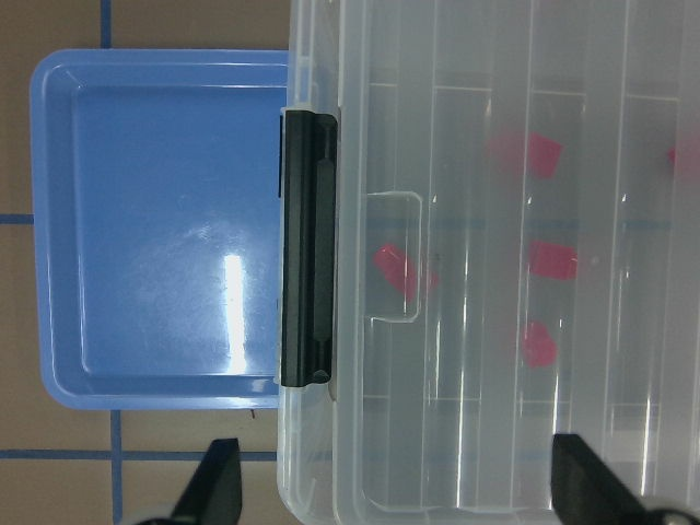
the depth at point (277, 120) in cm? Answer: 48.5
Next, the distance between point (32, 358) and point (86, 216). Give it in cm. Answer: 15.2
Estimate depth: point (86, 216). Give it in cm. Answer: 48.9
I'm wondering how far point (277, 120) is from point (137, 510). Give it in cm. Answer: 41.8
